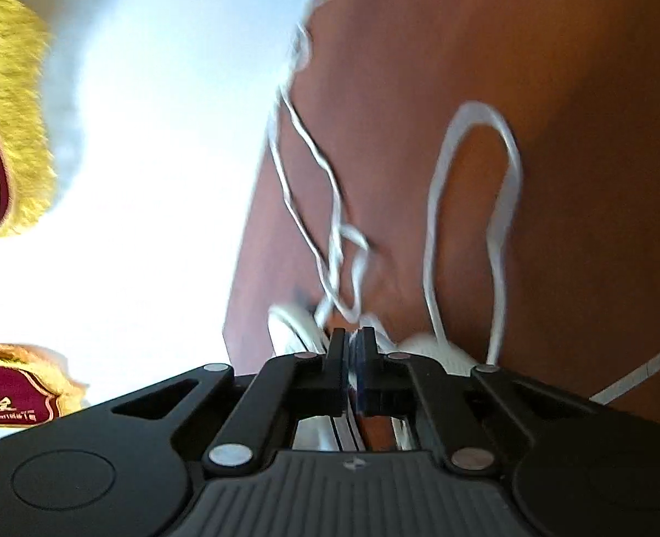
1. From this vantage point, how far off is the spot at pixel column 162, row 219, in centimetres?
63.7 centimetres
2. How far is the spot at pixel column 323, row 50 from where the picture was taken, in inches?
15.4 inches
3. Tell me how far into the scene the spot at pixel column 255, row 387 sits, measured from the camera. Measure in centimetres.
8.3 centimetres
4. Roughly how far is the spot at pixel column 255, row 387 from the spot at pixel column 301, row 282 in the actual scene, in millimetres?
421 millimetres
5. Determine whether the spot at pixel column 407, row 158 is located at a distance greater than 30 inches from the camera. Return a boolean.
False
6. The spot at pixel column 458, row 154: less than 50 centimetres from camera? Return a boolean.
True
